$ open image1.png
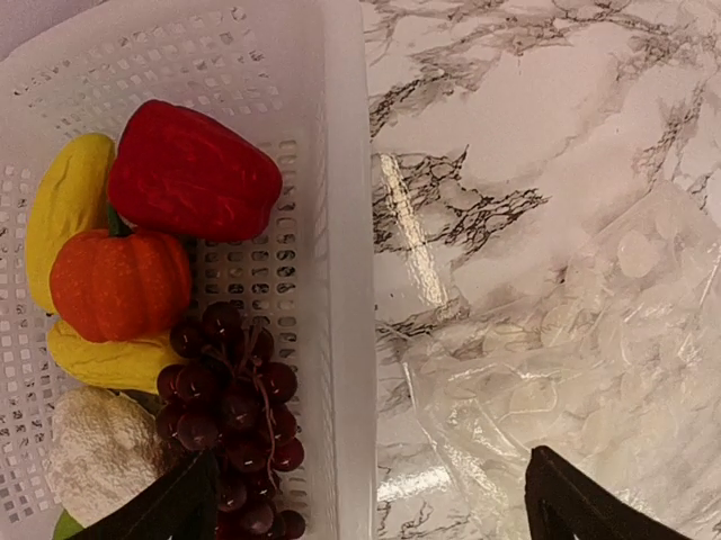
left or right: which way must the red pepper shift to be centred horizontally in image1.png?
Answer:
Right
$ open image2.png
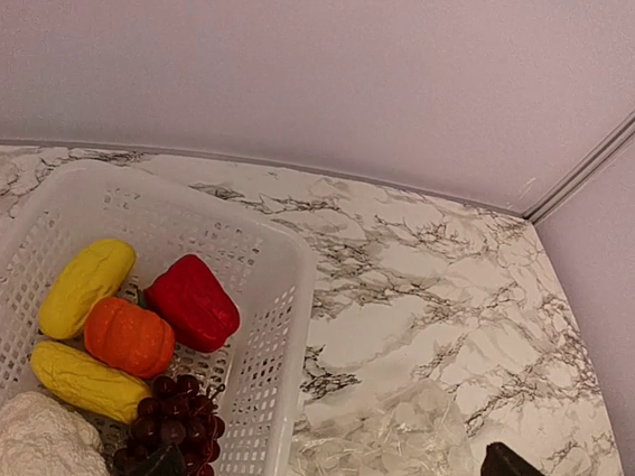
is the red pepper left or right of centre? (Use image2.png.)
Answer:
Left
